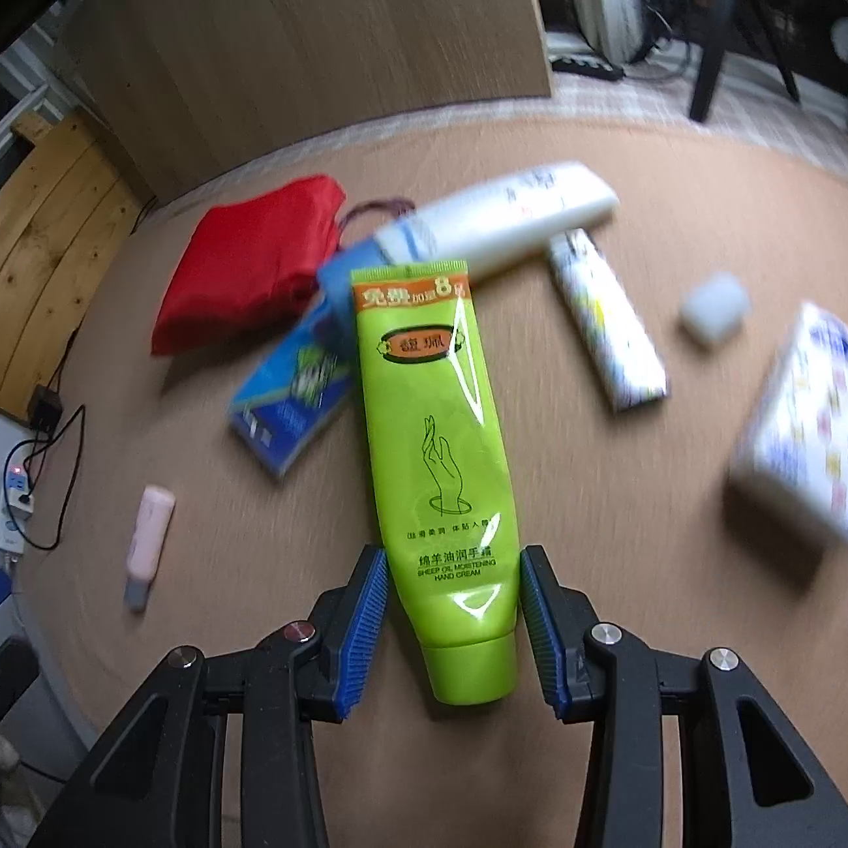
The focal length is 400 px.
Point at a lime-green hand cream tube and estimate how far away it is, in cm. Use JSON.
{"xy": [443, 456], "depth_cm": 12.2}
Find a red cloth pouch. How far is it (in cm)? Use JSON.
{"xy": [248, 261], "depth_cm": 17.7}
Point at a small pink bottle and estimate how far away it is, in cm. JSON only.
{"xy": [150, 522], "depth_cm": 17.4}
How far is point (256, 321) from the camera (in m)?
0.186
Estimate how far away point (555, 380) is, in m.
0.147
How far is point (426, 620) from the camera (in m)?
0.113
